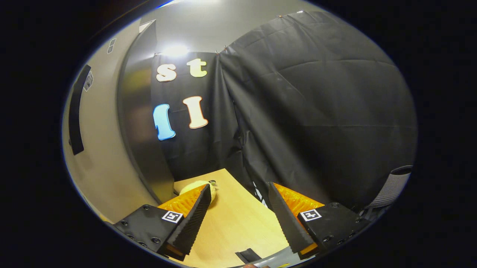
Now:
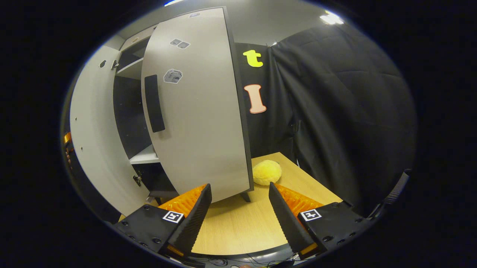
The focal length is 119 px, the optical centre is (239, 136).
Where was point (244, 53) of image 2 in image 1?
[188, 63]
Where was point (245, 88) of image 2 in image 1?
[183, 101]
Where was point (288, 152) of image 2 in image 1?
[239, 166]
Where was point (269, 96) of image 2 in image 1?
[213, 108]
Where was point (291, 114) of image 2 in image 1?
[237, 124]
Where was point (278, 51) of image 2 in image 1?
[225, 56]
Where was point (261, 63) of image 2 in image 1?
[205, 72]
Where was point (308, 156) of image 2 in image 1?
[259, 169]
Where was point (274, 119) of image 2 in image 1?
[220, 132]
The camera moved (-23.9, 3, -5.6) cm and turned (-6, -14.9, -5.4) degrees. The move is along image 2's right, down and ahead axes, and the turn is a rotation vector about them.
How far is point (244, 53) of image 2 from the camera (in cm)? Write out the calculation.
In image 1: (188, 63)
Lens distortion: too large to triangulate
Depth by eye ≈ 93.5 cm
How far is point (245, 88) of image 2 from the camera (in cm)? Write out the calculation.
In image 1: (183, 101)
Lens distortion: too large to triangulate
Depth by eye ≈ 96.9 cm
